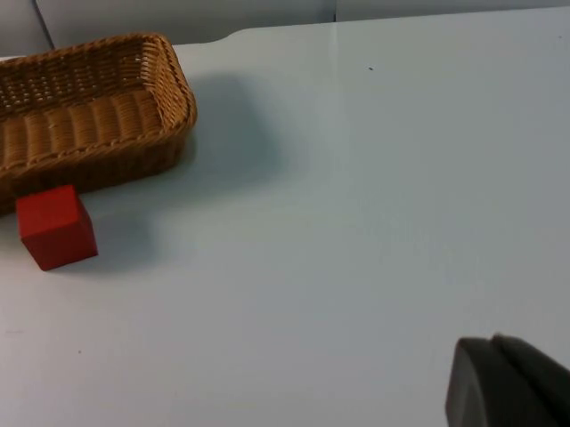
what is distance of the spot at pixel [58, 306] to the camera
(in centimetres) Around 46.5 cm
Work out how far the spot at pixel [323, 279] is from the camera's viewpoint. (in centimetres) Around 46.9 cm
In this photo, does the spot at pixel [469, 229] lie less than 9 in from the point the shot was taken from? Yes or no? No
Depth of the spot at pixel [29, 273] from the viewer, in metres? Around 0.490 m
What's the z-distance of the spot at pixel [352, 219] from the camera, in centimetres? Around 51.2 cm
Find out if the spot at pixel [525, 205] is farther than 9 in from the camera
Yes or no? Yes
